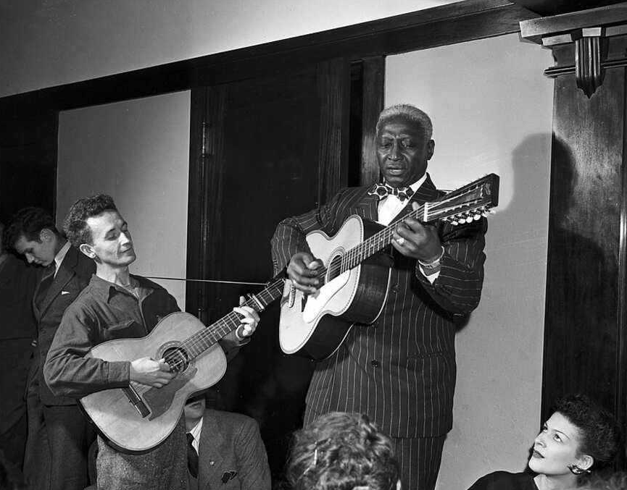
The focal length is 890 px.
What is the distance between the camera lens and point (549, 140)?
2927mm

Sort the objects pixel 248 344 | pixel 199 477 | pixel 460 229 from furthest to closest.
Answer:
pixel 248 344 → pixel 199 477 → pixel 460 229

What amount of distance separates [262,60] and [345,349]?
5.10 feet

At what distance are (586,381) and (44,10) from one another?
127 inches

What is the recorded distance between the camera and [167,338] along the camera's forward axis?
285 cm

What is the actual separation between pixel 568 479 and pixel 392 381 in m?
0.56

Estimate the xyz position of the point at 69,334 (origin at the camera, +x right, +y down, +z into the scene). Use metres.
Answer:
(-0.75, 0.27, 2.74)

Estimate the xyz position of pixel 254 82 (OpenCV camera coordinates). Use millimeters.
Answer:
(-254, -697, 3805)

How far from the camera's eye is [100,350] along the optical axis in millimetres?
2748

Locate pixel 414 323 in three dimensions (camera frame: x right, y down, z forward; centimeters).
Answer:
(30, 23, 265)

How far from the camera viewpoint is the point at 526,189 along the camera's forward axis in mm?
2981

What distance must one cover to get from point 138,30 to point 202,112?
59 centimetres

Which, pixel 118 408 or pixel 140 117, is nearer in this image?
pixel 118 408

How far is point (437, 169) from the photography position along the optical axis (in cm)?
319

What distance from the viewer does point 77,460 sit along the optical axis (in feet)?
11.5

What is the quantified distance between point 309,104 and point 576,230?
128cm

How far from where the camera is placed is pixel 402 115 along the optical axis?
109 inches

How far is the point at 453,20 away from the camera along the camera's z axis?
3142 mm

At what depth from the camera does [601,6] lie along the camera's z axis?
104 inches

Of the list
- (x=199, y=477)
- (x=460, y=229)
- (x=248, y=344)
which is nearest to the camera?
(x=460, y=229)

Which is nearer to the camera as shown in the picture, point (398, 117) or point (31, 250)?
point (398, 117)

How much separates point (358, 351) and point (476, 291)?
0.42m

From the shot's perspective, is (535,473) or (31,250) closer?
(535,473)
